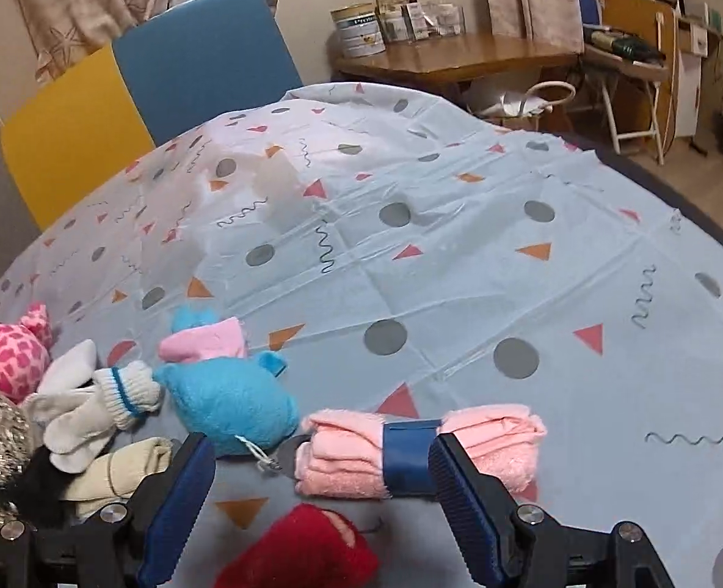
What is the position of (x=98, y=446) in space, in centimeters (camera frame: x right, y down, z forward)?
(-20.5, 11.6, 22.3)

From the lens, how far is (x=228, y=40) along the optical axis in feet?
2.27

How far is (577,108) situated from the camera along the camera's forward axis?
1.32 meters

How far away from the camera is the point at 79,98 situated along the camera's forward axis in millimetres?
614

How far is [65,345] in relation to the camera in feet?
1.13

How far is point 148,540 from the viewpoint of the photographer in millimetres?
56

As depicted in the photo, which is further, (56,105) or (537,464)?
(56,105)

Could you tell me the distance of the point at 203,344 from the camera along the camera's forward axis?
23.8 cm

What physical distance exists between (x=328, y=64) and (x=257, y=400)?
3.892ft

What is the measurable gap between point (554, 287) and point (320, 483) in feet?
0.71

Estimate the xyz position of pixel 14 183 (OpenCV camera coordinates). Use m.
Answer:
(-0.855, -0.319, 0.613)

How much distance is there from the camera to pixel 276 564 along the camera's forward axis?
5.49 inches

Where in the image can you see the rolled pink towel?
(420, 453)

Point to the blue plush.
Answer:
[232,404]

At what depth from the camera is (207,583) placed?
0.518 feet

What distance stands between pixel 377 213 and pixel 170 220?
283 millimetres

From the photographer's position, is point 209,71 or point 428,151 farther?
point 209,71

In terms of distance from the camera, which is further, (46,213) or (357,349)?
(46,213)

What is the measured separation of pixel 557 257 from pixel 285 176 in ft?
0.97
